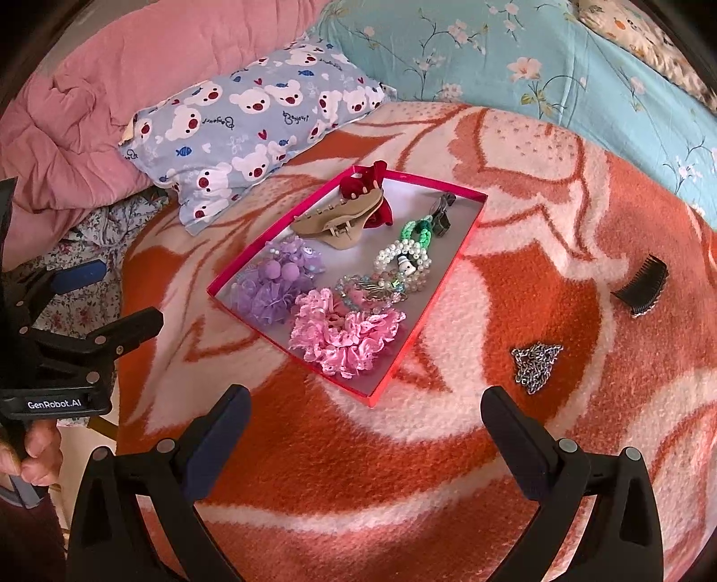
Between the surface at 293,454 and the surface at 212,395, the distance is 86 mm.
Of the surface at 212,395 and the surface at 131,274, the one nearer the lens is the surface at 212,395.
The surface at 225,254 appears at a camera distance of 337 mm.
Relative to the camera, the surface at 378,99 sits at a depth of 518 mm.
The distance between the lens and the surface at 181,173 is 363 mm.
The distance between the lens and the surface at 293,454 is 186 mm.
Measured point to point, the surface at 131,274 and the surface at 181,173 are 207 mm apart.
